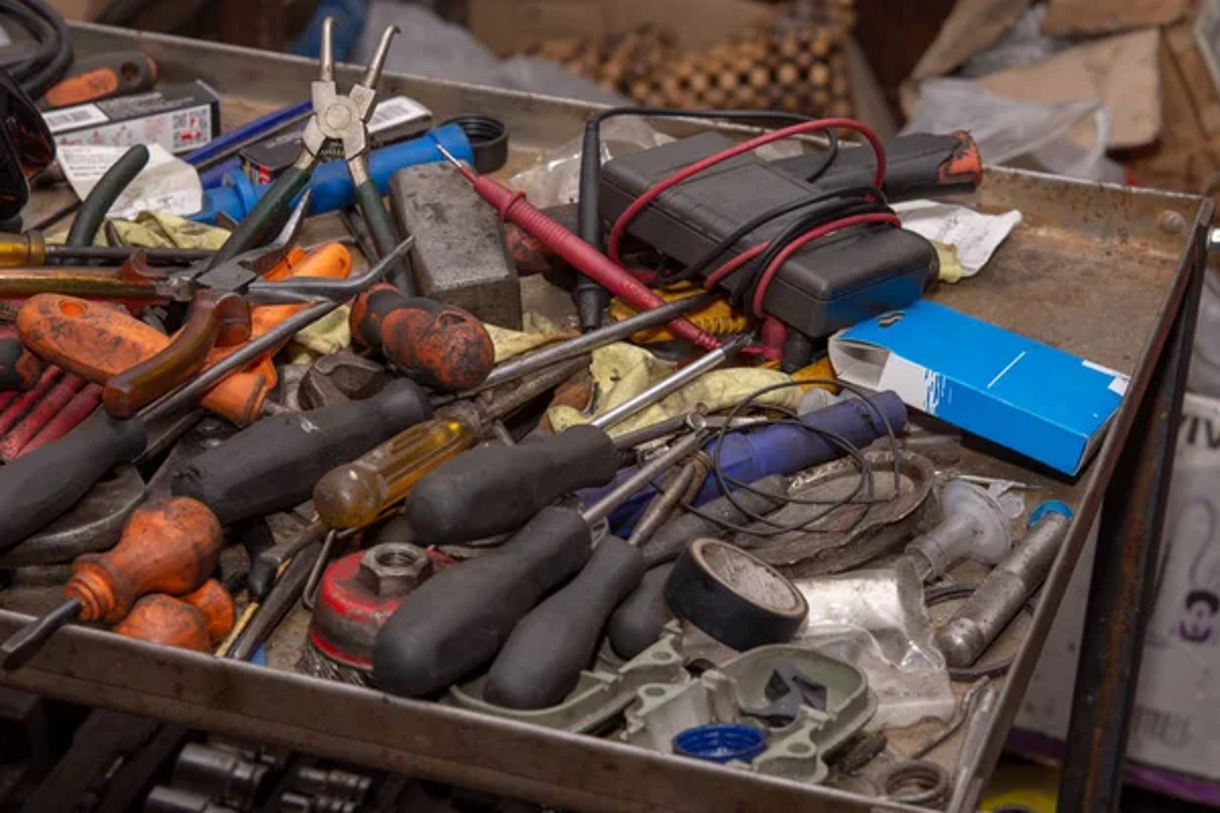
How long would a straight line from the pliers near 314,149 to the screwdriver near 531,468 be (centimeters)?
around 31 cm
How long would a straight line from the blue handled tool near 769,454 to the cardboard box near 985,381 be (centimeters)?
around 12 cm
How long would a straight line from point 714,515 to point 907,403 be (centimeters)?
around 15 cm
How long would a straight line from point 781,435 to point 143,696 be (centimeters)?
around 33 cm
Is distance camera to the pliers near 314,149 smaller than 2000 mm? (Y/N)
Y
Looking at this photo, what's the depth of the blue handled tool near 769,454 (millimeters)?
around 1144 mm
